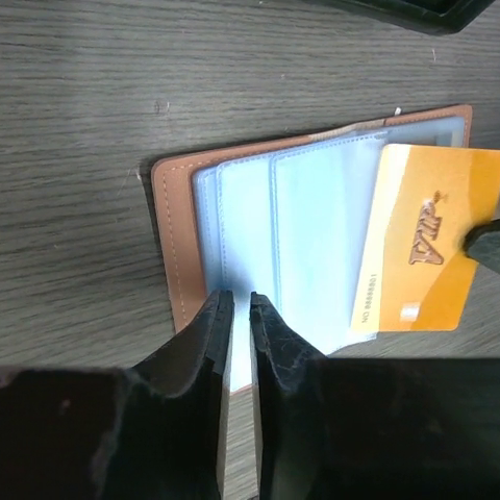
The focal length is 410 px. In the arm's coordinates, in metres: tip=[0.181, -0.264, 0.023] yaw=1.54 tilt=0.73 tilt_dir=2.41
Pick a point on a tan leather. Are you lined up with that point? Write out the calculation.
Tan leather: at (171, 172)
Going straight down, the gripper lands at: (232, 297)
Error right in the picture ≈ -0.020 m
Error up in the picture ≈ 0.047 m
Picture right, in the arm's axes = (cos(yaw), sin(yaw)) = (cos(1.54), sin(1.54)) = (0.031, 1.000)
Picture up, in the arm's axes = (-sin(yaw), cos(yaw)) = (-1.000, 0.031)
Move = error right × picture right + error up × picture up = -0.020 × (0.031, 1.000) + 0.047 × (-1.000, 0.031) = (-0.048, -0.019) m
Target = tip + move = (0.181, -0.264) + (-0.048, -0.019) = (0.133, -0.283) m
Length of the move = √((-0.048)² + (-0.019)²) = 0.052 m
Lined up (within 0.02 m)? 0.052 ≥ 0.02, so no
